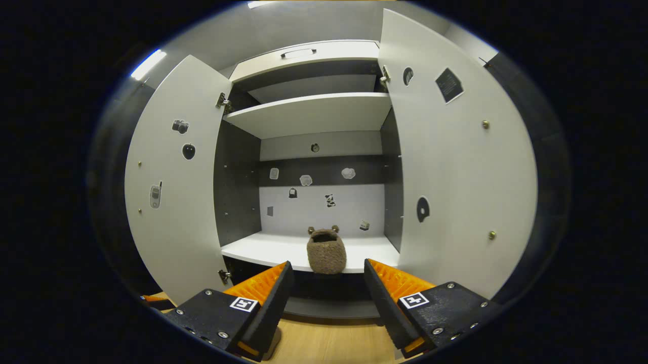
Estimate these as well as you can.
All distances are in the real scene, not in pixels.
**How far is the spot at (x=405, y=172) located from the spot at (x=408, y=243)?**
Roughly 0.154 meters in a straight line.

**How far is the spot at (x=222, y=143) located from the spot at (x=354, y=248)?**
Roughly 0.543 meters in a straight line.

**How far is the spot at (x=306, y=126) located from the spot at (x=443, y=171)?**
Roughly 0.508 meters in a straight line.

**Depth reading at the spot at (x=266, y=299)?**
Around 0.078 meters.

